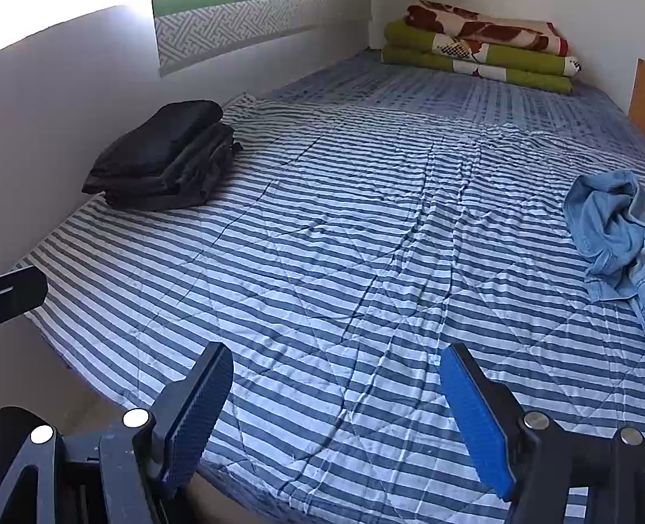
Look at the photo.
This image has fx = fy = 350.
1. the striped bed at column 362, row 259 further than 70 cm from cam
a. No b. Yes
a. No
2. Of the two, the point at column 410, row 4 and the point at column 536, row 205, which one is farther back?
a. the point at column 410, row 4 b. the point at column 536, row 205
a. the point at column 410, row 4
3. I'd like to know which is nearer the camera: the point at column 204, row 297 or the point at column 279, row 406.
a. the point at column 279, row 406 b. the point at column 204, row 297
a. the point at column 279, row 406
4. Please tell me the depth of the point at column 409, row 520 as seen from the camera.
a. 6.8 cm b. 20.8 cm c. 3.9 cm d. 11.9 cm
b. 20.8 cm
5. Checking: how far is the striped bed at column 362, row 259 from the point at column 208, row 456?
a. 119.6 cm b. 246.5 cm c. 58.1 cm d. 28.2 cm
d. 28.2 cm
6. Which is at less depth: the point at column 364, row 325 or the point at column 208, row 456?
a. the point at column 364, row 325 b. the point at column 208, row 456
b. the point at column 208, row 456
